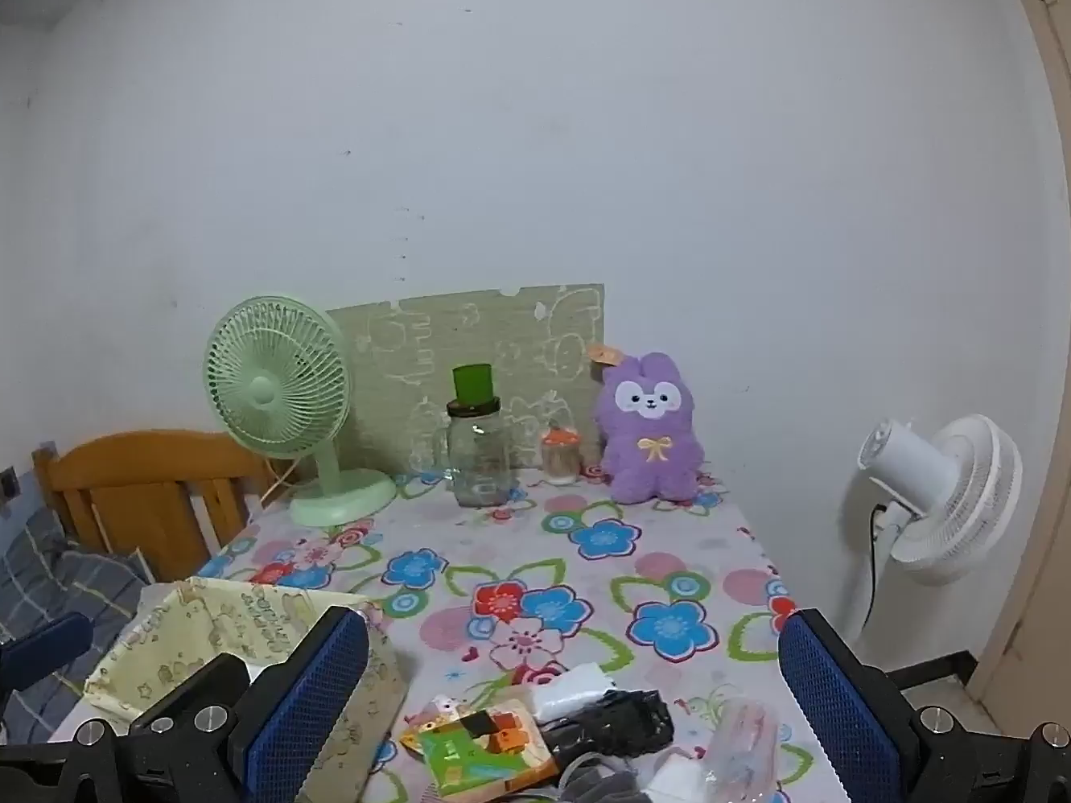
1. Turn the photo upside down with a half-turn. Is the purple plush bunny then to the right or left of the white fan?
right
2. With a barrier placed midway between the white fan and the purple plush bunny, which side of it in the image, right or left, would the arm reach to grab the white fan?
right
